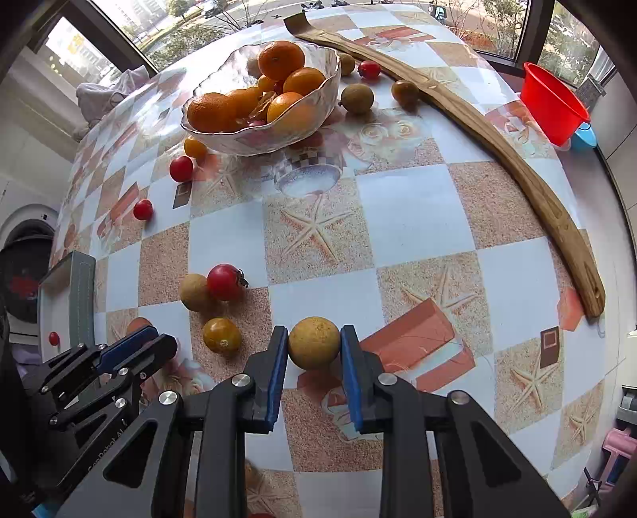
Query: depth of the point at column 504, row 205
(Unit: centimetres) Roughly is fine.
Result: 12
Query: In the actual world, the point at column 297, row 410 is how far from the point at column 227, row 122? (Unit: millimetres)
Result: 199
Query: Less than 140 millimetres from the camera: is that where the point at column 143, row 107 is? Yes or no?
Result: No
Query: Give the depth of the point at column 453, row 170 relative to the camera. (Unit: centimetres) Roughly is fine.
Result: 14
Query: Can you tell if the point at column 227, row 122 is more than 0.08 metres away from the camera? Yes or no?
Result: Yes
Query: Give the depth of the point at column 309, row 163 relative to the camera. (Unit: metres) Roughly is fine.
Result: 0.16
